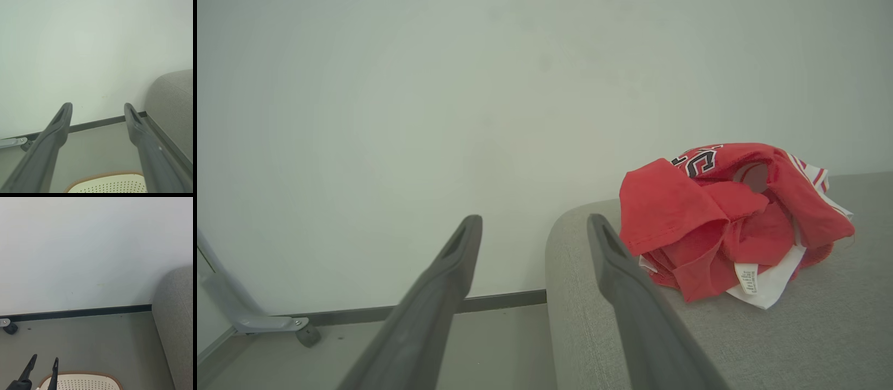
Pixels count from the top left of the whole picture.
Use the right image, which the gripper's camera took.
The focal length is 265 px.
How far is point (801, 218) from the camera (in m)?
0.237
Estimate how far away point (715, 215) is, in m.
0.225
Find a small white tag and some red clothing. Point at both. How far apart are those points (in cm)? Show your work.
Small white tag: at (748, 272), depth ≈ 25.5 cm
Red clothing: at (675, 217), depth ≈ 27.1 cm
Gap in the image plane ≈ 8.6 cm
Depth gap = 27.1 − 25.5 = 1.6 cm
Straight-line distance = √(gap in the image plane² + depth gap²) = √(8.6² + 1.6²) = 8.7 cm
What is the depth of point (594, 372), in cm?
26.2
